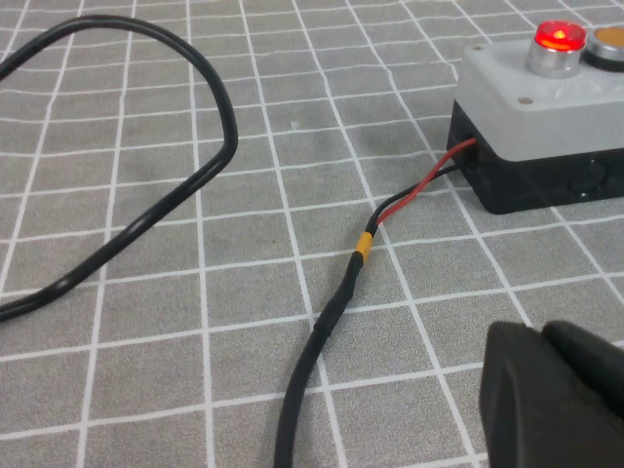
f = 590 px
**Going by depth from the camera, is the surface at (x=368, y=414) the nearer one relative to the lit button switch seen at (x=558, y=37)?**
yes

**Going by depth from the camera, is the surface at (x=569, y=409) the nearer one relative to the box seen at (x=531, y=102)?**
yes

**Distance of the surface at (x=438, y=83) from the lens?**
About 43.3cm from the camera.

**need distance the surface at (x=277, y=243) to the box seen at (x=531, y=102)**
Straight line: 14.3cm.

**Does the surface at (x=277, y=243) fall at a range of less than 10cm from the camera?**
no

